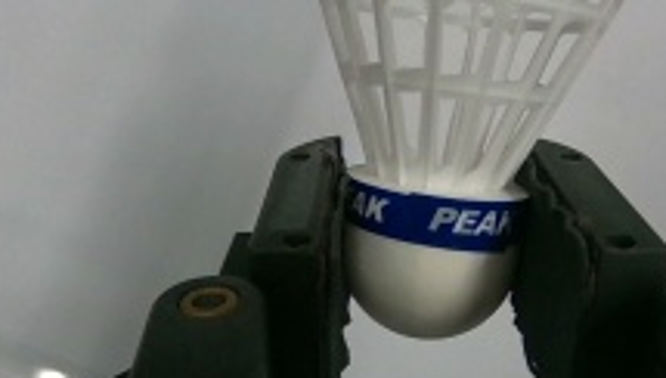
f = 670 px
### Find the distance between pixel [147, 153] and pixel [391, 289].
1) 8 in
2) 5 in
1) 8 in

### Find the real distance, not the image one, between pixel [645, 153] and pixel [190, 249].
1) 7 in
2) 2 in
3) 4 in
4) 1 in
1) 7 in

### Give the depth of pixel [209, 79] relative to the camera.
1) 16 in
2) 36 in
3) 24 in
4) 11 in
4) 11 in

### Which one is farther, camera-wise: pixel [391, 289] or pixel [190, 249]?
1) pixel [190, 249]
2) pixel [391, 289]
1) pixel [190, 249]

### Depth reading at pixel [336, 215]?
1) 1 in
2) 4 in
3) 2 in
2) 4 in

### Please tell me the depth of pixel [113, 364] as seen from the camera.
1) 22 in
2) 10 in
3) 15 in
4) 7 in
2) 10 in

